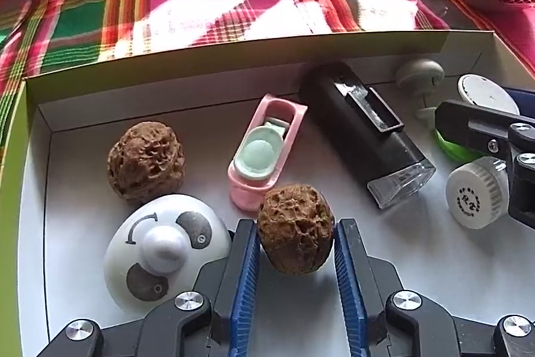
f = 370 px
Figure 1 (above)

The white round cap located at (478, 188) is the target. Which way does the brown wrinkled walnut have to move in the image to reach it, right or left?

right

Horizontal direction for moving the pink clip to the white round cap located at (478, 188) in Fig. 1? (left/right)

right

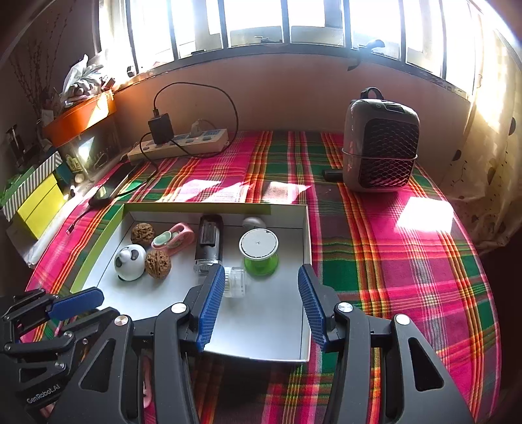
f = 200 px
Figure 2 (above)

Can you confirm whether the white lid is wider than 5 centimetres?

no

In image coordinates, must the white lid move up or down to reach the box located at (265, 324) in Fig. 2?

down

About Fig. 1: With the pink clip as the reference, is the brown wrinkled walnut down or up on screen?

down

